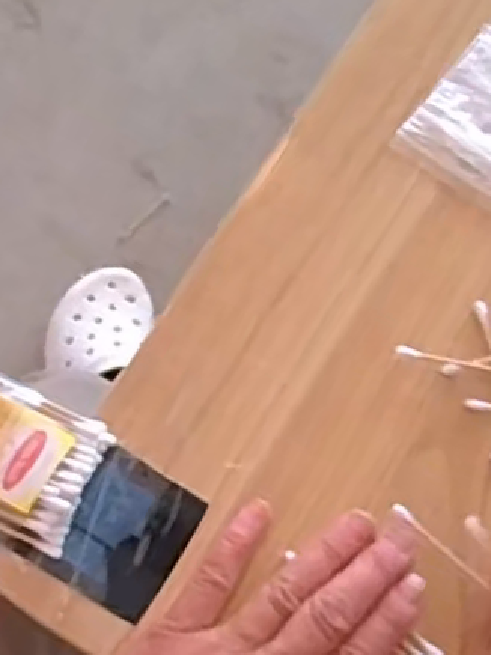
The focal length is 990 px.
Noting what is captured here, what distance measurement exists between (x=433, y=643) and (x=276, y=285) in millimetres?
177

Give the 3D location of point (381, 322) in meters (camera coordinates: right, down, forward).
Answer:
(0.066, -0.002, 0.483)

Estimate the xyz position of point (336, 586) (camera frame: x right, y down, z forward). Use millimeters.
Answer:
(37, 106, 414)

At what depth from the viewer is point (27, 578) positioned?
1.397 feet

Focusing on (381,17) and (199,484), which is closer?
(199,484)

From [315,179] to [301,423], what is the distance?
5.07 inches

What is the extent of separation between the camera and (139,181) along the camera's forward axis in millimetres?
1059

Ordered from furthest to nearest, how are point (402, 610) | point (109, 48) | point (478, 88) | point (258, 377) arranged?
point (109, 48), point (478, 88), point (258, 377), point (402, 610)

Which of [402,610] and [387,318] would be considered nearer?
[402,610]

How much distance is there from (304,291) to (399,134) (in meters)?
0.107

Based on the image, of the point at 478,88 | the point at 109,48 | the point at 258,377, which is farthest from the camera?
the point at 109,48

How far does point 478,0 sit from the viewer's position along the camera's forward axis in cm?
55.4

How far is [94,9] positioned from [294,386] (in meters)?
0.796

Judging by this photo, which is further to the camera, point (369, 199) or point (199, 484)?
point (369, 199)

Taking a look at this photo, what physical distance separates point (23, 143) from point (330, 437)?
72.5 cm

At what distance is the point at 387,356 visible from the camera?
1.563 ft

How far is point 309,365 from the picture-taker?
47.2 cm

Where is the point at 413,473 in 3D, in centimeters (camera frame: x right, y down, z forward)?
(7.7, 6.6, 45.7)

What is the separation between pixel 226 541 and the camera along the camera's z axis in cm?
42.5

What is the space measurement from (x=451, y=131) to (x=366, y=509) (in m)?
0.204

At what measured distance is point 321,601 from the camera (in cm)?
41.0

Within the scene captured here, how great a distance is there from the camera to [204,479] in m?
0.447

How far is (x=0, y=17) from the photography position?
1122mm
